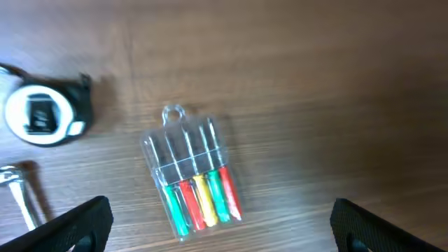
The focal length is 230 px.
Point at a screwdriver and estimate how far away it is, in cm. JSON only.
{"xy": [227, 183], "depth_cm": 23.8}
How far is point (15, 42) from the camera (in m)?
0.196
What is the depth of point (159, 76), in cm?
21.6
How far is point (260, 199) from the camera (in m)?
0.247
